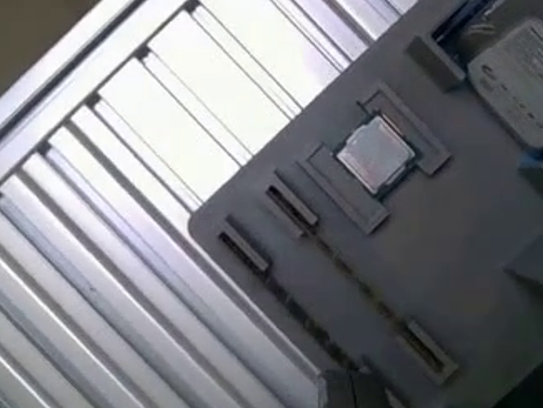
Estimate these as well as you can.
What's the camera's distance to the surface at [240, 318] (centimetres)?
38.1

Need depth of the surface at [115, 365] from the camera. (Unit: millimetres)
386

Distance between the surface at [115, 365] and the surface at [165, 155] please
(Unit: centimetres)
12.4

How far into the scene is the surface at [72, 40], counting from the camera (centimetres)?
37.7

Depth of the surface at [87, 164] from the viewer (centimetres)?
38.2

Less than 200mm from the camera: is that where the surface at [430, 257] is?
no

